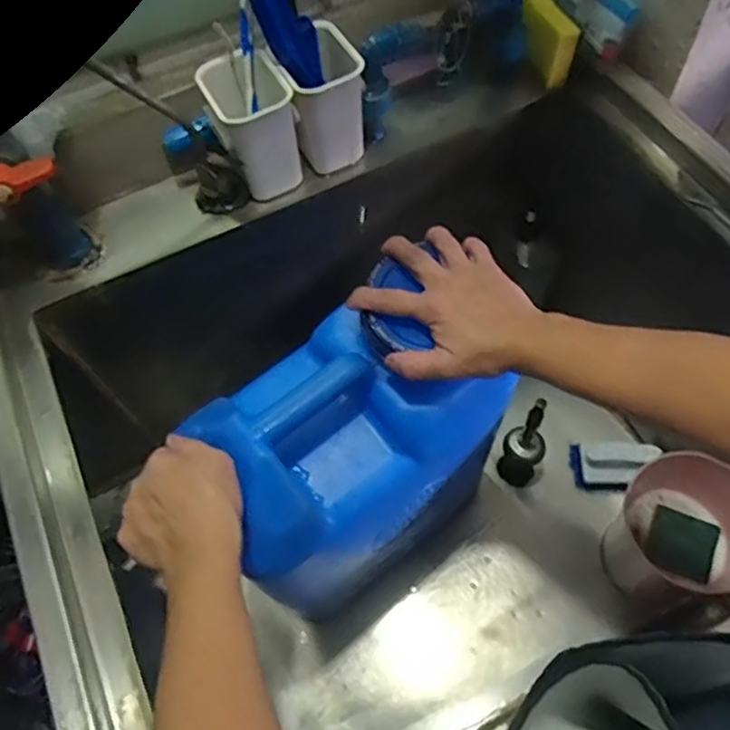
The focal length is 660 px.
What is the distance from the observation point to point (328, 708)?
790 mm

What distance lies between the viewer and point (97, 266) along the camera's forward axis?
64.6cm

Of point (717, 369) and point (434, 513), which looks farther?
point (434, 513)

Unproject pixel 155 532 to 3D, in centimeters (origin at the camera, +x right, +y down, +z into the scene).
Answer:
(-14.4, 11.5, 45.0)

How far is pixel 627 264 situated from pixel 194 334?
21.98 inches

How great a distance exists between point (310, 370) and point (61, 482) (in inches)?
8.93

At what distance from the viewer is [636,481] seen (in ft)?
2.605

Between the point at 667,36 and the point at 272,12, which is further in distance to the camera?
the point at 667,36

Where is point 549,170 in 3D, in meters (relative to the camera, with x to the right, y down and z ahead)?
(0.214, -0.226, 0.763)

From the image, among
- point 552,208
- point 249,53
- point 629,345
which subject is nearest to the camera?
point 629,345

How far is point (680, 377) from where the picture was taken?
415 mm

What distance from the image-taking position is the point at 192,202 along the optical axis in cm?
67.4

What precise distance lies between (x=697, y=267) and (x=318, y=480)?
443 mm

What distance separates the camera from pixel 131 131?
2.155 feet

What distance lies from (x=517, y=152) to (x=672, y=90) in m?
0.172

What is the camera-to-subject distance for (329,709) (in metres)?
0.790

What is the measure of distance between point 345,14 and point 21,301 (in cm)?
45.5

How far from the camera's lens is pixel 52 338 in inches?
25.76

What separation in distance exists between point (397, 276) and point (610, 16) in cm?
36.2

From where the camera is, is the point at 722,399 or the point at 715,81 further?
the point at 715,81

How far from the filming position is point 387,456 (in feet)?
1.866

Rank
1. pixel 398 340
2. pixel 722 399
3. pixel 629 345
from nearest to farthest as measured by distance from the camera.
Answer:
pixel 722 399
pixel 629 345
pixel 398 340

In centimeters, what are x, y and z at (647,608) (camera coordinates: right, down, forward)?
(35.2, 30.3, 81.8)
